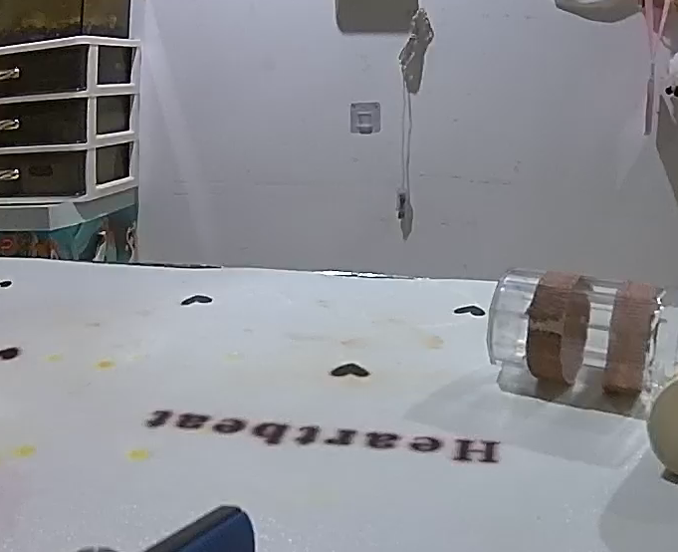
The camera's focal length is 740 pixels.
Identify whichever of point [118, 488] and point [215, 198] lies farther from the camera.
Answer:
point [215, 198]
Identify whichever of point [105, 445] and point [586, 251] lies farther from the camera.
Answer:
point [586, 251]
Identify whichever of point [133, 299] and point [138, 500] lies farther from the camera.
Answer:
point [133, 299]
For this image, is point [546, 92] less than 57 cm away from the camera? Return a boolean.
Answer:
false
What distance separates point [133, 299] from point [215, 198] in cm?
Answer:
around 75.9 cm
